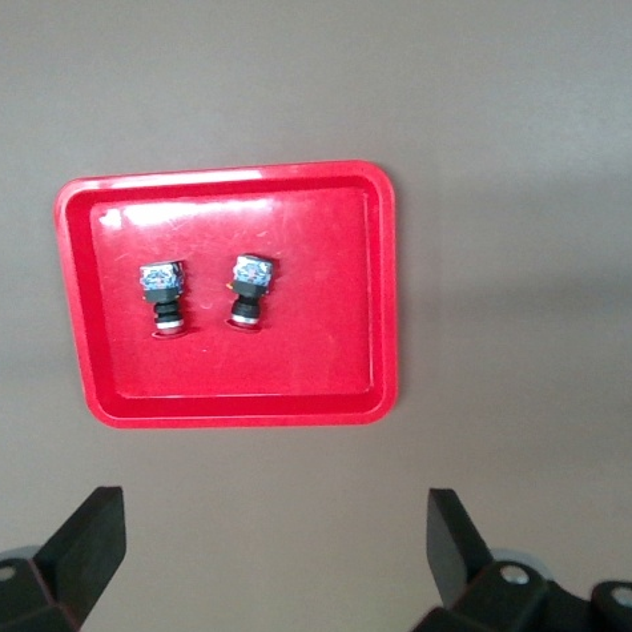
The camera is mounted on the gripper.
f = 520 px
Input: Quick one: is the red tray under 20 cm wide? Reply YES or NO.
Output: NO
